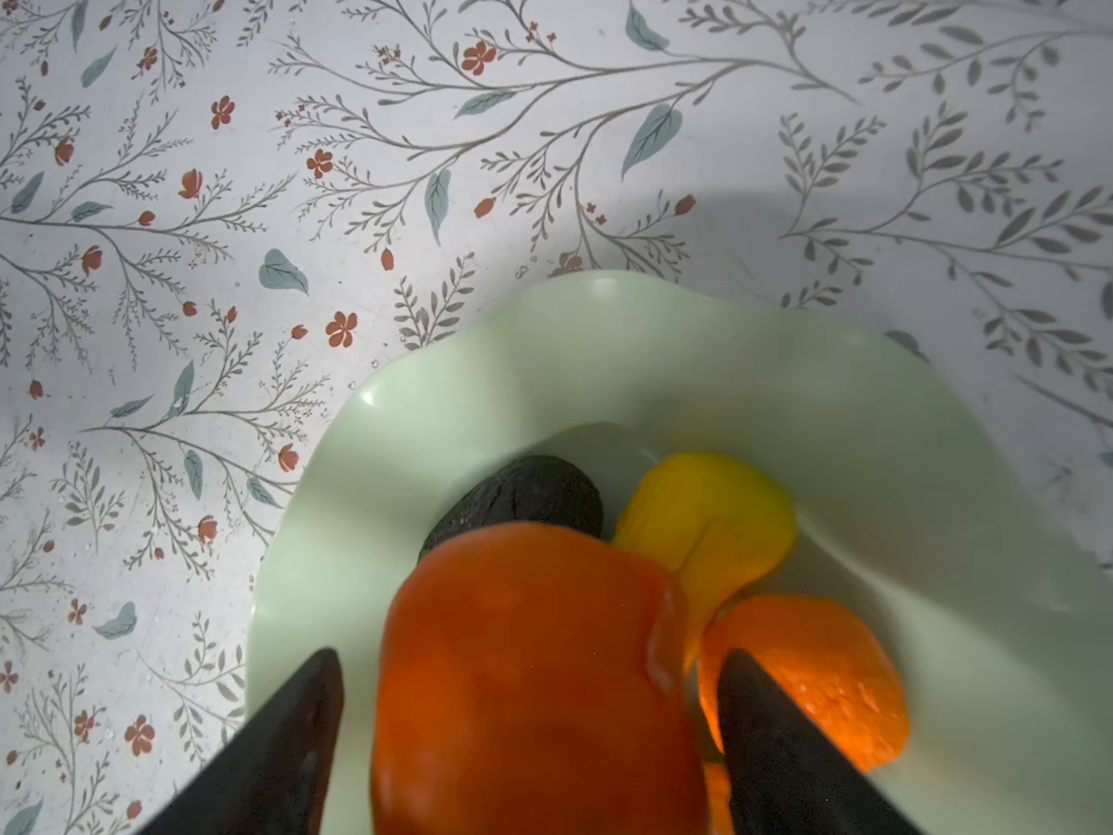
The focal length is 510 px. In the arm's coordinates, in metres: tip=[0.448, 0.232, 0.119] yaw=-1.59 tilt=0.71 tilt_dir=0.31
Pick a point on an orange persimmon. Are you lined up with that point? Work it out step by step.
Orange persimmon: at (535, 742)
Going straight down, the gripper lands at: (526, 679)
Gap right in the image: about 0.006 m
Gap up in the image: about -0.003 m
Image right, in the arm's axes = (cos(yaw), sin(yaw)) = (cos(-1.59), sin(-1.59)) = (-0.019, -1.000)
Image up, in the arm's axes = (-sin(yaw), cos(yaw)) = (1.000, -0.019)
Move = gap right * image right + gap up * image up = 0.006 * (-0.019, -1.000) + (-0.003) * (1.000, -0.019) = (-0.003, -0.006) m
New position = tip + move = (0.448, 0.232) + (-0.003, -0.006) = (0.445, 0.226) m
Length of the move = sqrt((-0.003)^2 + (-0.006)^2) = 0.007 m
Lined up (within 0.02 m)? 0.007 < 0.02, so yes
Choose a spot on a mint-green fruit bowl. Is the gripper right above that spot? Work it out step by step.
Mint-green fruit bowl: at (616, 370)
Going straight down, the gripper lands at: (526, 679)
Gap right in the image: about 0.014 m
Gap up in the image: about 0.065 m
Image right, in the arm's axes = (cos(yaw), sin(yaw)) = (cos(-1.59), sin(-1.59)) = (-0.019, -1.000)
Image up, in the arm's axes = (-sin(yaw), cos(yaw)) = (1.000, -0.019)
Move = gap right * image right + gap up * image up = 0.014 * (-0.019, -1.000) + 0.065 * (1.000, -0.019) = (0.065, -0.015) m
New position = tip + move = (0.448, 0.232) + (0.065, -0.015) = (0.513, 0.217) m
Length of the move = sqrt(0.065^2 + (-0.015)^2) = 0.067 m
Lined up (within 0.02 m)? 0.067 >= 0.02, so no
